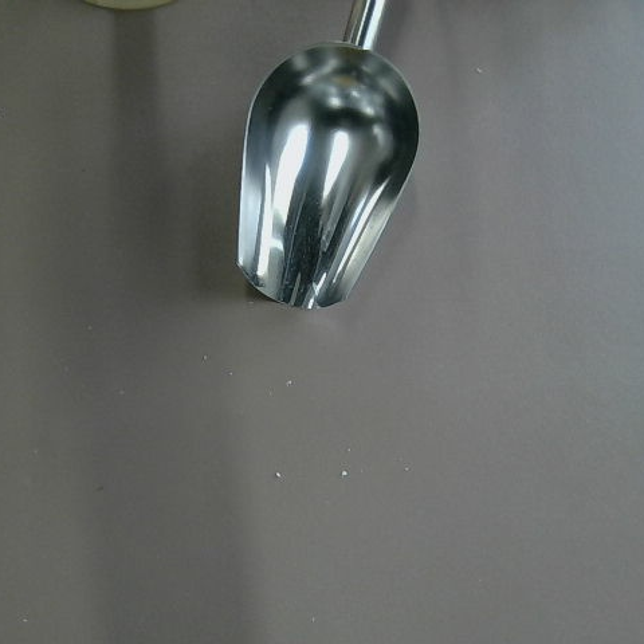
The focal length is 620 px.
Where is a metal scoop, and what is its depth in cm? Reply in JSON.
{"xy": [322, 189], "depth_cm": 36.0}
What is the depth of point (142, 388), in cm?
37.6
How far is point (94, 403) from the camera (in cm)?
37.5
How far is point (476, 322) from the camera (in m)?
0.381
